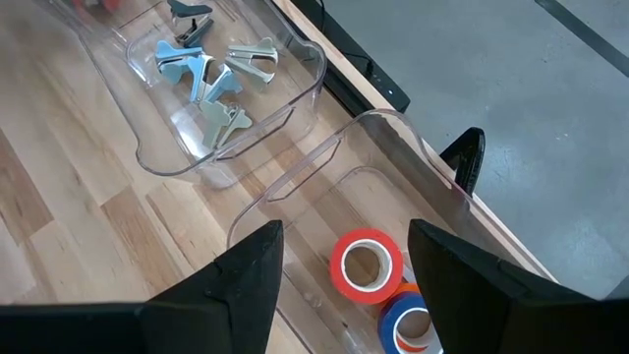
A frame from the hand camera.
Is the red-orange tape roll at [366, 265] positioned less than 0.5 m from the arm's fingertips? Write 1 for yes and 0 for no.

1

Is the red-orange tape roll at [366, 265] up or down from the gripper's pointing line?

down

